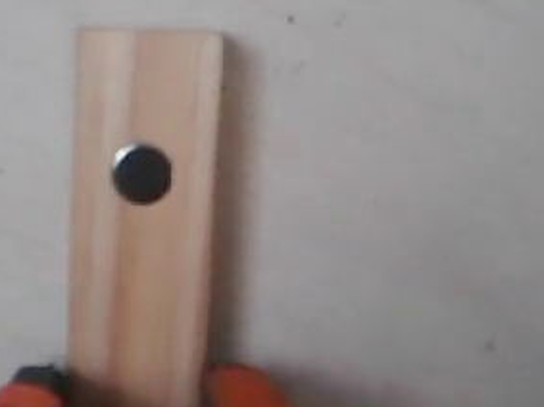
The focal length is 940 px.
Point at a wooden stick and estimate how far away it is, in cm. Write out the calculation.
Pixel: (148, 85)
Edges: (70, 355), (203, 361)
Apparent size = √((203 − 70)² + (361 − 355)²) = 133 px
Physical size ≈ 1.5 cm
Distance from the camera = focal length × physical size ÷ apparent size = 940 × 1.5 ÷ 133 = 10.6 cm
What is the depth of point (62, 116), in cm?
11.1
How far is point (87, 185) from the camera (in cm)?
10.5
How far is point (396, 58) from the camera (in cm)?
11.0
